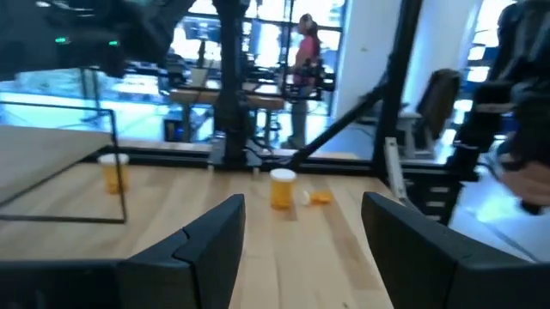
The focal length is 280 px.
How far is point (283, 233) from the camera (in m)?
0.45
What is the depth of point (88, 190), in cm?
52.2
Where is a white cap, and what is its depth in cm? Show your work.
Position in the image: (284, 175)
Opposite edges: (270, 175), (296, 175)
Span in pixels = 296 − 270 = 26 px
Real span ≈ 4.7 cm
Distance from the camera = focal length × real span ÷ span in pixels = 280 × 4.7 ÷ 26 = 50.6 cm
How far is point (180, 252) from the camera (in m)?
0.06
